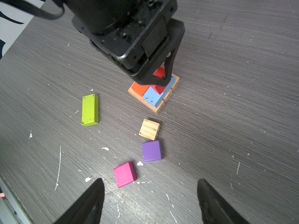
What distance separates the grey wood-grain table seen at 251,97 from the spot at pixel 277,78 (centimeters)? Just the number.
5.2
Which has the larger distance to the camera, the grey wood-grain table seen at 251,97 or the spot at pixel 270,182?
grey wood-grain table seen at 251,97
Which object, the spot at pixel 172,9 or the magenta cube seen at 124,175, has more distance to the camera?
magenta cube seen at 124,175
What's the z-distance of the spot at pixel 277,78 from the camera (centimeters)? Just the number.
20.6
